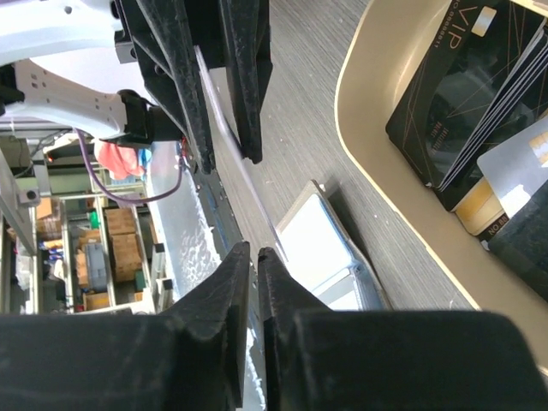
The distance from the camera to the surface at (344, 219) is 11.9 inches.
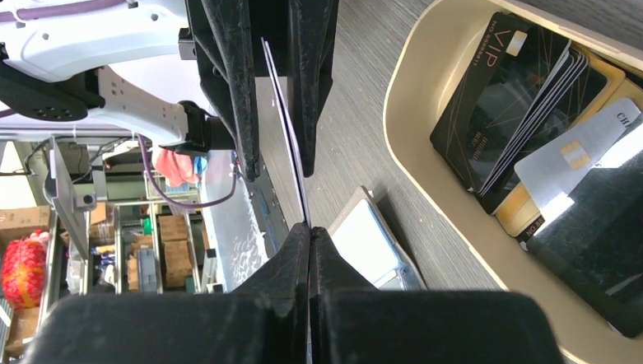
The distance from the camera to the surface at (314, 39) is 5.2 inches.
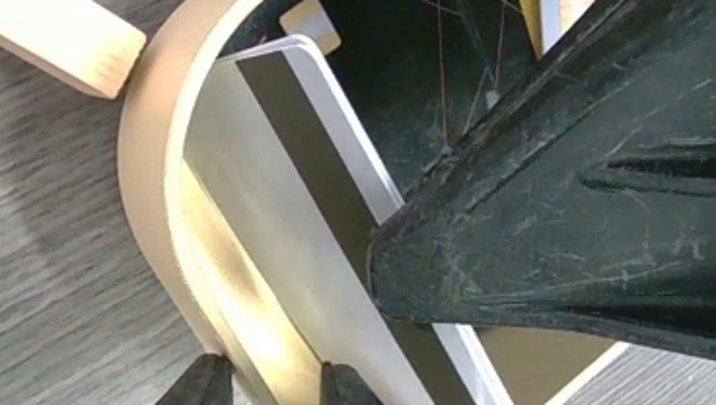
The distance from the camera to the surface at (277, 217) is 5.8 inches.
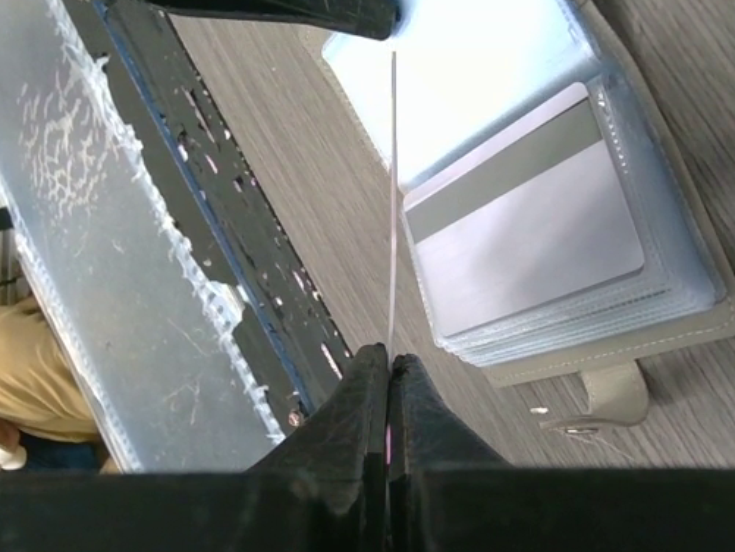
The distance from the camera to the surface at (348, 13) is 8.0 inches.
